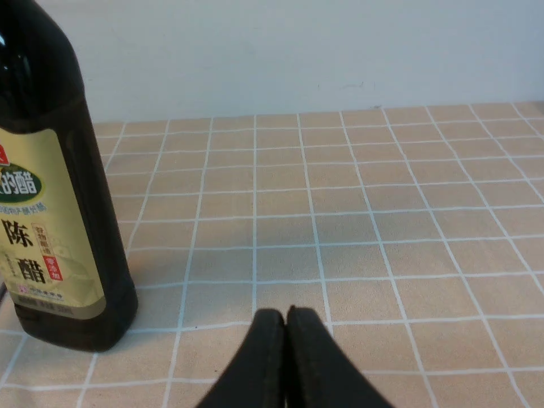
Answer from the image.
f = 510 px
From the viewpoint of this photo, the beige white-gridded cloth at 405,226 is 403 mm away.
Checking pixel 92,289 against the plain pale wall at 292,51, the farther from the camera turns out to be the plain pale wall at 292,51.
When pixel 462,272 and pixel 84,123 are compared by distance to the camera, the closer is pixel 84,123.
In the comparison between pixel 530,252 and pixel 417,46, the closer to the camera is pixel 530,252.
